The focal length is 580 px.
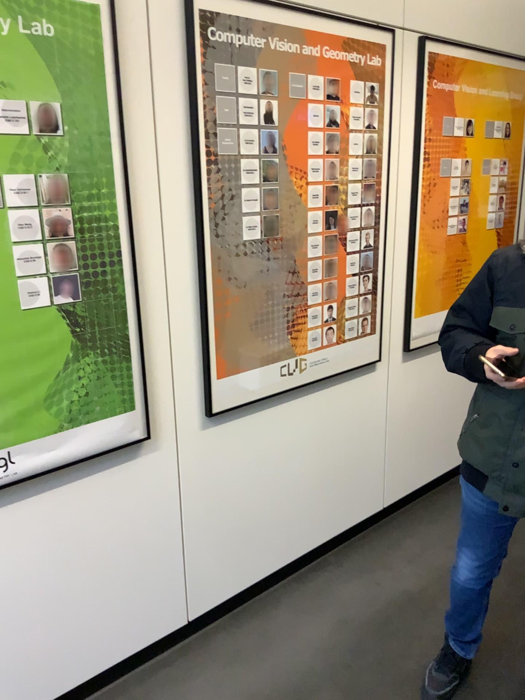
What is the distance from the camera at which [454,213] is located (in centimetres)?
266

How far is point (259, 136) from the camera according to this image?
1870 millimetres

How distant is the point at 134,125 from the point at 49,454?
94 centimetres

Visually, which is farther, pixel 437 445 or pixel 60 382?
pixel 437 445

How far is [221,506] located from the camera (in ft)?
6.94

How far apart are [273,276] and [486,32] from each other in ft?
5.48

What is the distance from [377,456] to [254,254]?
4.11 feet

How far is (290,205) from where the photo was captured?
2008 millimetres

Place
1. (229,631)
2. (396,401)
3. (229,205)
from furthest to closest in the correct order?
(396,401), (229,631), (229,205)

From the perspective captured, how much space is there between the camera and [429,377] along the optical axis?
2.88 metres

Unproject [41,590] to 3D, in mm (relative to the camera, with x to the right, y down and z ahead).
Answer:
(-643, 725, 1696)

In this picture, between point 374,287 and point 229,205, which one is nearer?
point 229,205

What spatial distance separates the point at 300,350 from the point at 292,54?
39.7 inches

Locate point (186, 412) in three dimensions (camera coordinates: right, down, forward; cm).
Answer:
(-25, 23, 192)

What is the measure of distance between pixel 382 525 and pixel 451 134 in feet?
5.93

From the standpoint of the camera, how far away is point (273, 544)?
92.1 inches

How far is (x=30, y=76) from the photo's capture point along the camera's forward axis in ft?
4.53

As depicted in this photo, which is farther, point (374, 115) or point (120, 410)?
point (374, 115)

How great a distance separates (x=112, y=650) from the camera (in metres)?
1.91

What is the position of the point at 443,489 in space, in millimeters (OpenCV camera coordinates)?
(971, 787, 3109)

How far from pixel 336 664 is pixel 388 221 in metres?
1.68

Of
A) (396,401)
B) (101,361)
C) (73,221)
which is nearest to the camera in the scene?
(73,221)

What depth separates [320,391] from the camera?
2.32 meters
